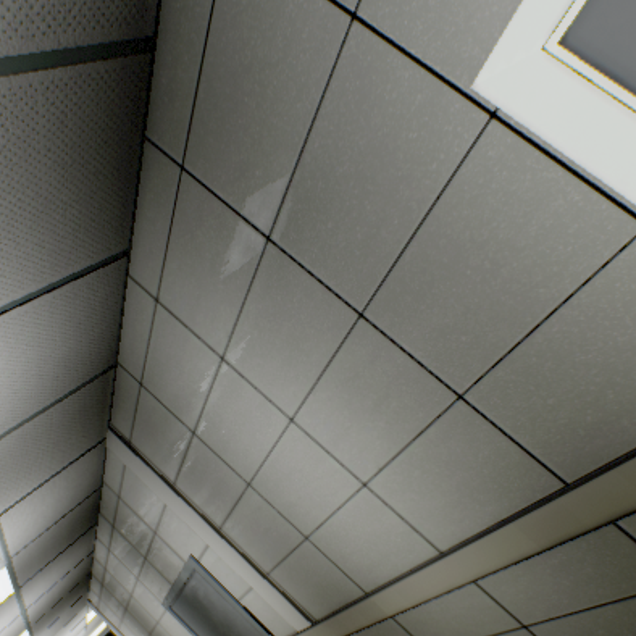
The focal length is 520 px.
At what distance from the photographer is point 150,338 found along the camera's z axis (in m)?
2.99

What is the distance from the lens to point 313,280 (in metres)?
2.10

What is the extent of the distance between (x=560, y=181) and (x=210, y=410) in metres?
2.17

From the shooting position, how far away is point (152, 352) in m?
3.05

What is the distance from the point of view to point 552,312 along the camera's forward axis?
1630 millimetres

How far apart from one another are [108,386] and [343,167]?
7.99 ft

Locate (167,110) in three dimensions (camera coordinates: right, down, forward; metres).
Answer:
(-0.61, -0.80, 2.15)

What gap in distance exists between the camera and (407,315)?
1.93 m

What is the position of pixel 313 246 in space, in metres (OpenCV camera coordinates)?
(-0.02, -0.26, 2.03)

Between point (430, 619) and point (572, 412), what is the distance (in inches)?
65.6

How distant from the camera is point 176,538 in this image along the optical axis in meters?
4.27

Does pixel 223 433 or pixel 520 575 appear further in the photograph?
pixel 223 433

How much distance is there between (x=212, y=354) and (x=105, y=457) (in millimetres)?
2297

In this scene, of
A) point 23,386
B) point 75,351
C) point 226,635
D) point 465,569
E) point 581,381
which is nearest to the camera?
point 581,381

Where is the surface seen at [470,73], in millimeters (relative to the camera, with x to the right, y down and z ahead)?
(395, -629, 1495)

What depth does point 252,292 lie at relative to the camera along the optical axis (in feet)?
7.65

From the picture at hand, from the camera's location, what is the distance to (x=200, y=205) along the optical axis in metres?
2.27

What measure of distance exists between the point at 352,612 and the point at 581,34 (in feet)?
9.96

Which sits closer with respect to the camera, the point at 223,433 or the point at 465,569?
the point at 465,569

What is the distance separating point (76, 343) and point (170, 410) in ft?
2.50

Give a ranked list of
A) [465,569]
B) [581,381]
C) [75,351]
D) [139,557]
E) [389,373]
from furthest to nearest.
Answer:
[139,557] → [75,351] → [465,569] → [389,373] → [581,381]

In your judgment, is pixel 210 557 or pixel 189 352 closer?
pixel 189 352

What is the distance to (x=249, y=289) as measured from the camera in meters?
2.34
